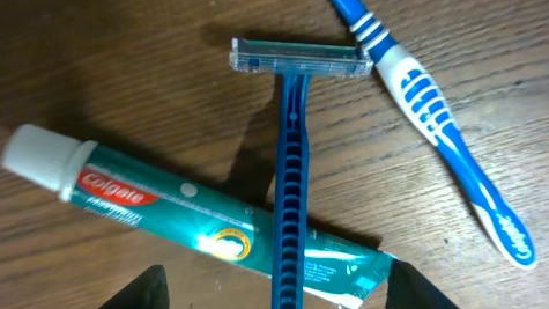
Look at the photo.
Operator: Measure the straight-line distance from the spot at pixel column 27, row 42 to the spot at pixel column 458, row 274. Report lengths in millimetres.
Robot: 191 mm
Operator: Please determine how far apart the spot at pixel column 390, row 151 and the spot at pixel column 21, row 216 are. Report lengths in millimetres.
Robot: 146 mm
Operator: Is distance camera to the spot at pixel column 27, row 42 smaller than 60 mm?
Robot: no
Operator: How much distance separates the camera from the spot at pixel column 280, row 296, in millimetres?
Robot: 128 mm
